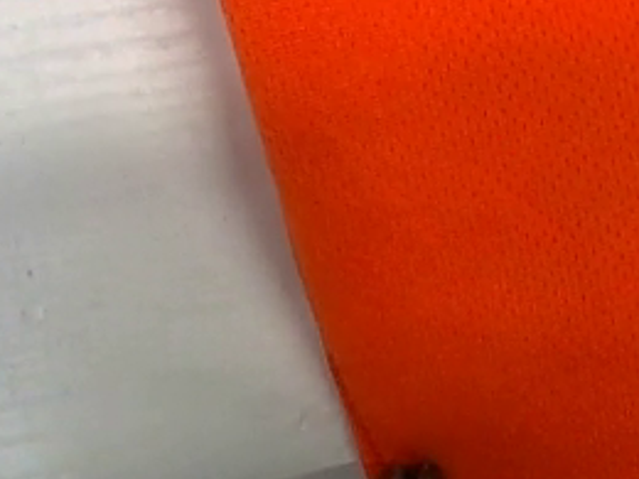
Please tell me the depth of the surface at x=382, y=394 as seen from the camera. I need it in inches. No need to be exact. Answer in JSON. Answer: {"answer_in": 6}
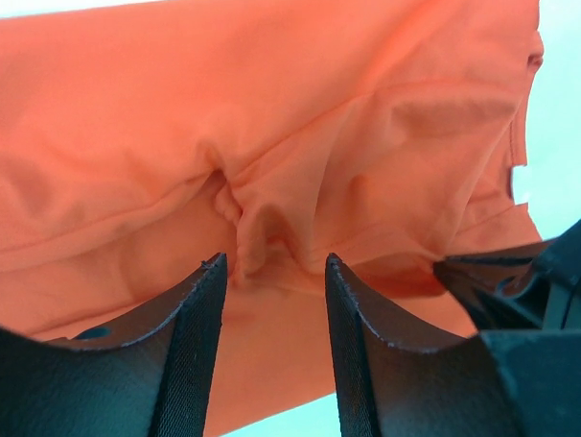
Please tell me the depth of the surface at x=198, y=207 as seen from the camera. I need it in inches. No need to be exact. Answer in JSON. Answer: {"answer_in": 8}
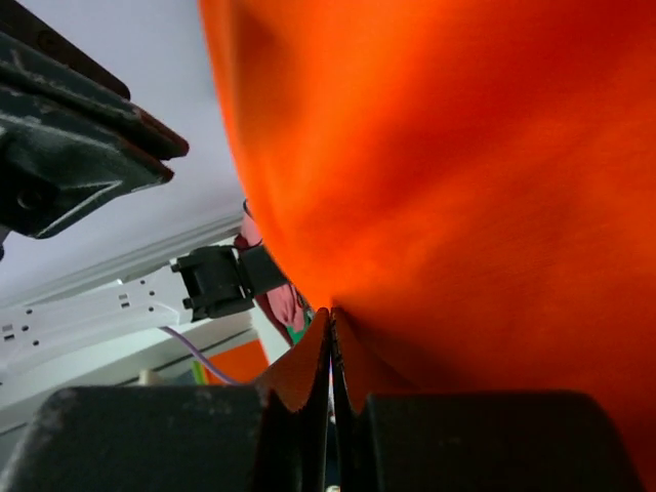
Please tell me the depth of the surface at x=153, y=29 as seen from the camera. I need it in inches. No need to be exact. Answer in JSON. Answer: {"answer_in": 21}
